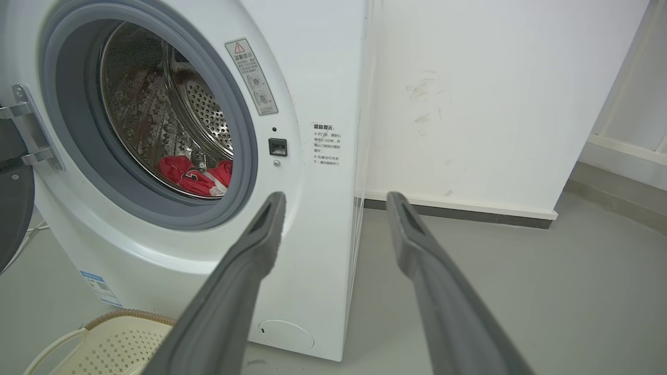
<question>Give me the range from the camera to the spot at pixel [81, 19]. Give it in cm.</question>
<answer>About 28.9 cm.</answer>
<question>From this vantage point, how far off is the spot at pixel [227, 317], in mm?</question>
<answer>About 61 mm.</answer>
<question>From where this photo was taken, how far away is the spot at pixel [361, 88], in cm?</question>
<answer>About 25.6 cm.</answer>
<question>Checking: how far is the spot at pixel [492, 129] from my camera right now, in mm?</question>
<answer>About 782 mm.</answer>
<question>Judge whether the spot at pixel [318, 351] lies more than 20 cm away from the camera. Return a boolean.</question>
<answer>True</answer>
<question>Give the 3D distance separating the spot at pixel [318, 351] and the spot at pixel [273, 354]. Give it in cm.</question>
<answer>About 11.1 cm.</answer>
